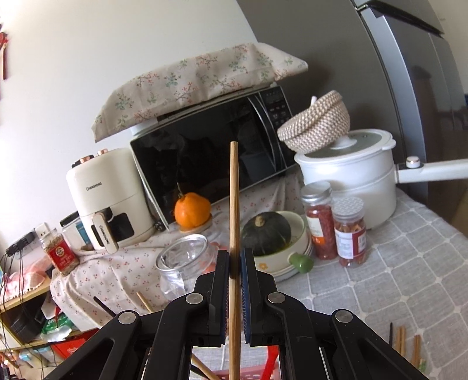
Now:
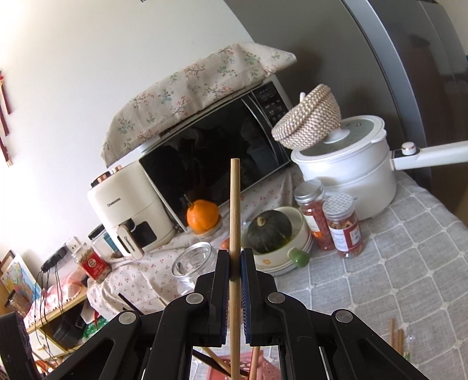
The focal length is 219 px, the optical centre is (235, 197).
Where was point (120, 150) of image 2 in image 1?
[113, 126]
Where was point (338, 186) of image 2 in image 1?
[345, 191]
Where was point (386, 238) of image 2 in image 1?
[389, 248]
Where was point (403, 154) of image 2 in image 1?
[407, 167]
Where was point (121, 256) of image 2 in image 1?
[92, 249]
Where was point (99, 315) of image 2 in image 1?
[60, 311]
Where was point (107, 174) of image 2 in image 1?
[91, 156]
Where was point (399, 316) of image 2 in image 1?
[413, 322]
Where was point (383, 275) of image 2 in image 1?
[390, 283]
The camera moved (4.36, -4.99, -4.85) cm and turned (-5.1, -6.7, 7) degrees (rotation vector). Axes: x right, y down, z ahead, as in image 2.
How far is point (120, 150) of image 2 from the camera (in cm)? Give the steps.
Match in image 1: (113, 126)
Lens distortion: too large to triangulate
Depth by eye: about 48.9 cm
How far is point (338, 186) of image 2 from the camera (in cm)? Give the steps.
Match in image 1: (345, 191)
Lens distortion: too large to triangulate
Depth by eye: about 40.1 cm
